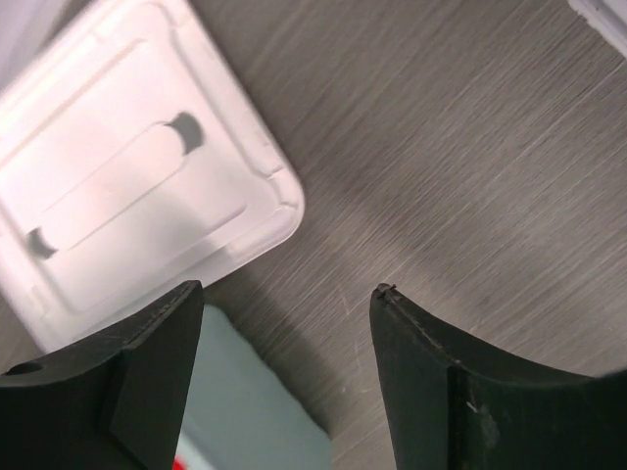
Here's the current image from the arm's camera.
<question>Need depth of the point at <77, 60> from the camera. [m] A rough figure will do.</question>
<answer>0.31 metres</answer>
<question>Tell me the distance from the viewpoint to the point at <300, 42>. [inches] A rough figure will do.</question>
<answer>11 inches</answer>
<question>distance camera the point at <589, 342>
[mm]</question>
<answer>304 millimetres</answer>
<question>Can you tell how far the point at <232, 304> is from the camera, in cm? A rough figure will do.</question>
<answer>35 centimetres</answer>
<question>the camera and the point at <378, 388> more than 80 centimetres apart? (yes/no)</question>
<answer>No</answer>
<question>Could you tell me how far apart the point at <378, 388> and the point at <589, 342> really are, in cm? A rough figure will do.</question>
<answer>15 centimetres</answer>
